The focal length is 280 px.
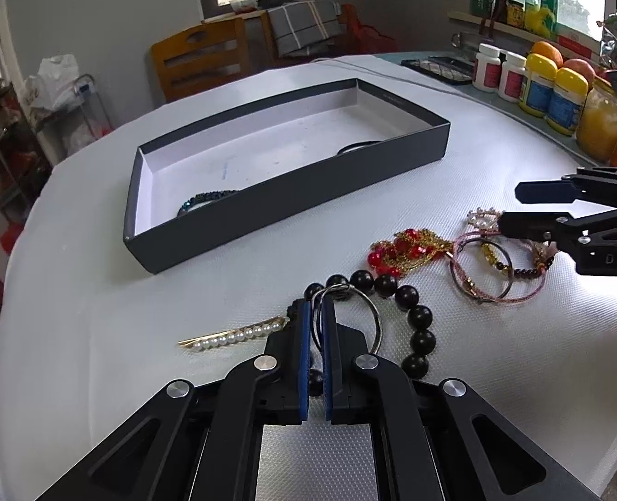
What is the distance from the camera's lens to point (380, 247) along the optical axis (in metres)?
0.188

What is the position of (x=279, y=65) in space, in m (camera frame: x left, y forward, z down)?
(0.128, 1.003, -0.775)

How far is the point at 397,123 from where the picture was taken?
0.295m

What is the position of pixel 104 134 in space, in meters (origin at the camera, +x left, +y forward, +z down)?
(0.862, 0.885, -0.471)

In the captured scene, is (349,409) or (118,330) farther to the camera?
(118,330)

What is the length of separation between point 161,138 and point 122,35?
3.497ft

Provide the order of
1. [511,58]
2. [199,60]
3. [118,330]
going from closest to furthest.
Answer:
[118,330] → [511,58] → [199,60]

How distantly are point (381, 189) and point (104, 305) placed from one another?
254 mm

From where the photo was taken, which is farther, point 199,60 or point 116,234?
point 199,60

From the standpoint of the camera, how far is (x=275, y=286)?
18.3 centimetres

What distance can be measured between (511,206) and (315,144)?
0.681 feet

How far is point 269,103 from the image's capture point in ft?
1.003

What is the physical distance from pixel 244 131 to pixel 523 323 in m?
0.339

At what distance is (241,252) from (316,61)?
1.829 feet

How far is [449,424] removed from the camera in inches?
2.04

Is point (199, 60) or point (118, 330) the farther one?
point (199, 60)

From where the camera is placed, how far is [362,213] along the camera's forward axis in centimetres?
21.7

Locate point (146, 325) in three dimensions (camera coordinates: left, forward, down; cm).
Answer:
(11.4, 17.1, 5.4)

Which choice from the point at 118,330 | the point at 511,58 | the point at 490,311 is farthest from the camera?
the point at 511,58

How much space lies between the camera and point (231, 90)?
0.472 metres

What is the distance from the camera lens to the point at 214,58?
935 millimetres

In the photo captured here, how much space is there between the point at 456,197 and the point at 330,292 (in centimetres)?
14.4

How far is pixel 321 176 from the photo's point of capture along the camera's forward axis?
0.205 metres
